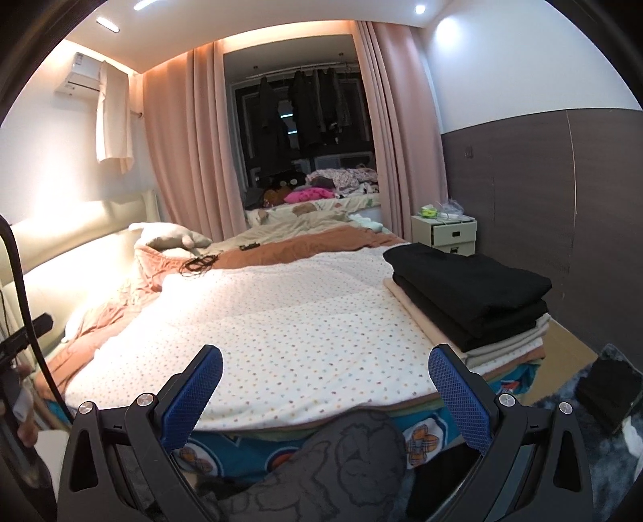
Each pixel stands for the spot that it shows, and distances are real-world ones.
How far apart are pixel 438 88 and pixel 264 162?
1.90 m

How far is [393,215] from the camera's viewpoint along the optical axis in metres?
2.09

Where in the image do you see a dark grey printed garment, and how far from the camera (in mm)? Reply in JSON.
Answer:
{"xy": [342, 458], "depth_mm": 294}

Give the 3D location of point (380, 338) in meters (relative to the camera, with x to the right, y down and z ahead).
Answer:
(0.132, 0.147, 0.562)

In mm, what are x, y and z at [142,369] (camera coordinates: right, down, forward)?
(-518, 268, 534)

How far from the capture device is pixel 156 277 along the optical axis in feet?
3.91

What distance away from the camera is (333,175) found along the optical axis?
2.24m

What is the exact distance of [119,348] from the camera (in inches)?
25.56

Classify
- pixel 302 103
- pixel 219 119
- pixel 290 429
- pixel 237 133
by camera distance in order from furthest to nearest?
1. pixel 237 133
2. pixel 302 103
3. pixel 219 119
4. pixel 290 429

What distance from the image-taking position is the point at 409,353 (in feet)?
1.63

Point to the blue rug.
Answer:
(567, 395)

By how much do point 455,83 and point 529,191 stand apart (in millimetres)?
1162

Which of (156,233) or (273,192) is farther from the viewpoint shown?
(273,192)

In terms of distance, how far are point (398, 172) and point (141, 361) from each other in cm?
216.7

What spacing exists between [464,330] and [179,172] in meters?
2.32

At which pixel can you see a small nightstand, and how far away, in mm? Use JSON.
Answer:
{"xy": [446, 233], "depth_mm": 1769}

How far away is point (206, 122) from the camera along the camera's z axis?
1653 millimetres

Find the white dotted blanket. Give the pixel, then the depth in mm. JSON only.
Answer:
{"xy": [289, 329], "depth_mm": 664}

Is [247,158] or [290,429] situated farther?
[247,158]

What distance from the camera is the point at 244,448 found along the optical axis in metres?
0.45

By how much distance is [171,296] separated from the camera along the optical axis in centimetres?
109.4
